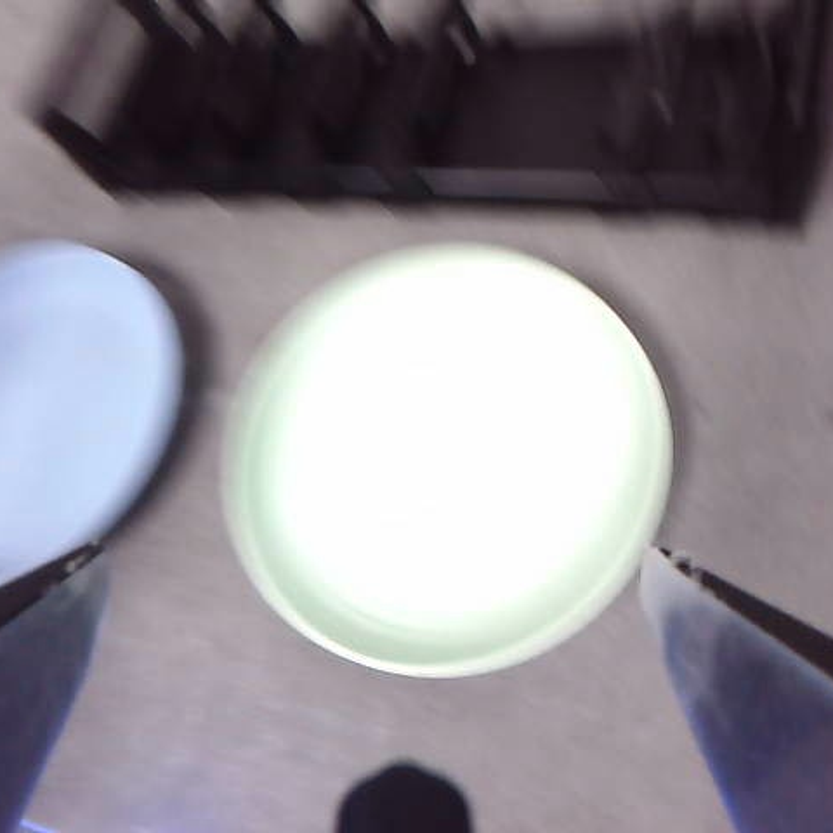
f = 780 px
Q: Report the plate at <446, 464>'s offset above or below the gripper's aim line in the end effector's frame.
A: 3 in down.
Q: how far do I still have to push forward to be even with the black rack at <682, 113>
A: Approximately 12 in.
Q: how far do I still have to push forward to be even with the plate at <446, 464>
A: Approximately 9 in.
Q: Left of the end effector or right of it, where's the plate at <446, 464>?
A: Right.
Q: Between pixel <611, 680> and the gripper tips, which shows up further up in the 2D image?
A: The gripper tips.
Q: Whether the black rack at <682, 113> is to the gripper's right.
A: Yes.
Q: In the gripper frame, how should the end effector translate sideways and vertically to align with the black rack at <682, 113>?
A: 6 in to the right; 3 in up.
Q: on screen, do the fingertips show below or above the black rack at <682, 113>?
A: Below.
